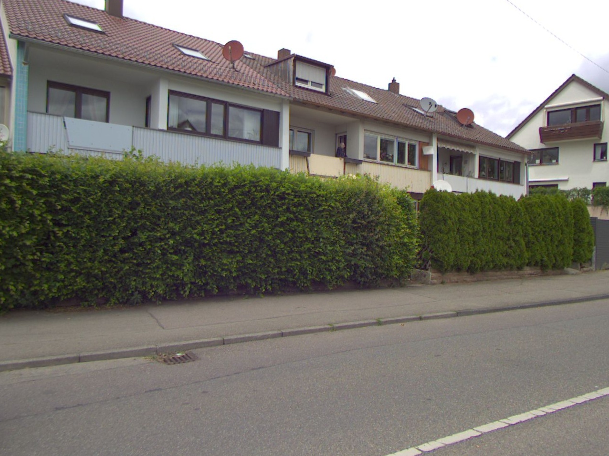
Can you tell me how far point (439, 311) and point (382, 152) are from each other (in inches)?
661

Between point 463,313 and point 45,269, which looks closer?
point 45,269

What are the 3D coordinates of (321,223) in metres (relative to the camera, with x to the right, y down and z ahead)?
(0.37, -0.10, 10.86)

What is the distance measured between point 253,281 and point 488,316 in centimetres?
479

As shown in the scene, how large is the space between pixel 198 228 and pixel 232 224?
2.42 feet

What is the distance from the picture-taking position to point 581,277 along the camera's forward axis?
1479 cm

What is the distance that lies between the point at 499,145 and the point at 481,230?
15001mm

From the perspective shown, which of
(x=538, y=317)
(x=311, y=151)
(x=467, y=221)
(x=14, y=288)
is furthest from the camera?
(x=311, y=151)

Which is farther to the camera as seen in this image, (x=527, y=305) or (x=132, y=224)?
(x=527, y=305)

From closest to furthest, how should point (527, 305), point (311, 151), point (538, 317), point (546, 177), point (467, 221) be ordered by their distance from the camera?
point (538, 317), point (527, 305), point (467, 221), point (311, 151), point (546, 177)

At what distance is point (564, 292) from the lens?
11817mm

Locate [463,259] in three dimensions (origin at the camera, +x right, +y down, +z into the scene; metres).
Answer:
(4.54, 0.87, 13.96)

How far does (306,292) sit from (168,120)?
8.76m

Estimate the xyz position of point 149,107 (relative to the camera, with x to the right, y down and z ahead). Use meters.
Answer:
(-5.16, -3.85, 15.22)

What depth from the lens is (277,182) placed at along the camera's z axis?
1027 centimetres

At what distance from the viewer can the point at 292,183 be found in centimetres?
1048

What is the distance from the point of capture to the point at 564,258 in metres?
16.8

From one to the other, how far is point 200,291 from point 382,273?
4.99m

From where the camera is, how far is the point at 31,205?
25.6 ft

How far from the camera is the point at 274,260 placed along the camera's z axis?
34.2 ft

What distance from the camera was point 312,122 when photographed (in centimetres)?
2104

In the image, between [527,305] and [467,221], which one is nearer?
[527,305]

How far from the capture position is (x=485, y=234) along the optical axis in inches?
570
